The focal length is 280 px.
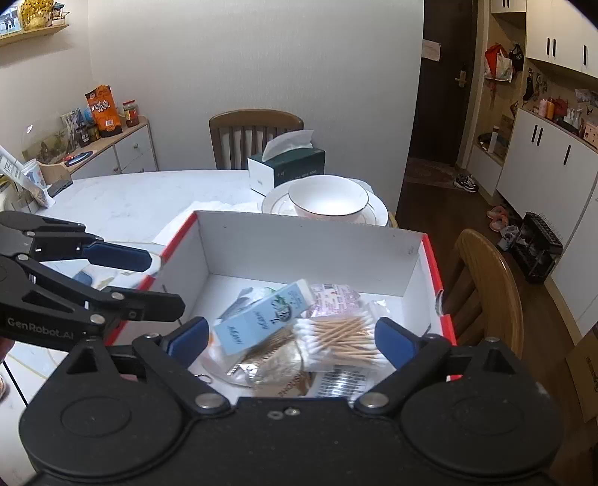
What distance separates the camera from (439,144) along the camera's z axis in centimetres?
252.0

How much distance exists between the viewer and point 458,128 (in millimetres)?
2351

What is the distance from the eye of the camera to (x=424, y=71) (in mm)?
2041

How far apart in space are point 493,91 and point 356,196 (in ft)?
9.166

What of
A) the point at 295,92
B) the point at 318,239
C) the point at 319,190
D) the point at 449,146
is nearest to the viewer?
the point at 318,239

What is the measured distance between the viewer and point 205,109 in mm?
1135

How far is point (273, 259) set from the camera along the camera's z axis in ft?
1.155

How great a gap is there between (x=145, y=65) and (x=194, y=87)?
0.303m

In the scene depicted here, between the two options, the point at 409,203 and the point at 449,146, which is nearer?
the point at 409,203

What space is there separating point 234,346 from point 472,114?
3.077 m

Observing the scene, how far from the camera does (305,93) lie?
1064 millimetres

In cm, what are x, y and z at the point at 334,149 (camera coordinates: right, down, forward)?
(19.3, -49.1, 122.3)

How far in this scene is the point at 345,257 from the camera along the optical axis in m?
0.330

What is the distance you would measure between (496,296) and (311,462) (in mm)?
439

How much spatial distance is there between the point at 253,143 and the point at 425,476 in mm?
1337

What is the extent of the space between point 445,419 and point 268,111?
4.045 ft

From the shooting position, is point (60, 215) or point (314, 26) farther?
point (314, 26)

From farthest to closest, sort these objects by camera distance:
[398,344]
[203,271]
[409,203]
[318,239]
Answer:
[409,203] → [203,271] → [318,239] → [398,344]

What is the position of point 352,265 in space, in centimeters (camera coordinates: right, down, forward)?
(7.3, 1.2, 33.5)

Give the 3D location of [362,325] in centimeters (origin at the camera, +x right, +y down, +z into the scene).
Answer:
(6.3, 6.3, 24.0)

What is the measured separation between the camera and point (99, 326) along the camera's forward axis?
94 millimetres

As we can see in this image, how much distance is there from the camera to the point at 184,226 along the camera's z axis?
30.5cm

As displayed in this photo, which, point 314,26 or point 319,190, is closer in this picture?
point 319,190
